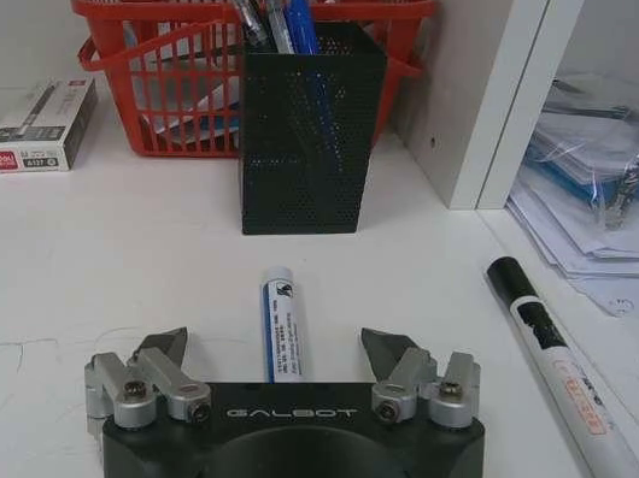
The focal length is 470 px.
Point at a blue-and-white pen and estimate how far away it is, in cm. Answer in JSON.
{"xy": [282, 325], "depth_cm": 21.1}
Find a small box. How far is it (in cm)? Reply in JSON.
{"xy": [41, 124], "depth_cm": 36.6}
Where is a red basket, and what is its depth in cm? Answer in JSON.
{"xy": [163, 27], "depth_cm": 29.8}
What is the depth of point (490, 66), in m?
0.266
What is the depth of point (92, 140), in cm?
39.6
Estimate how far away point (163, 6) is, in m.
0.284
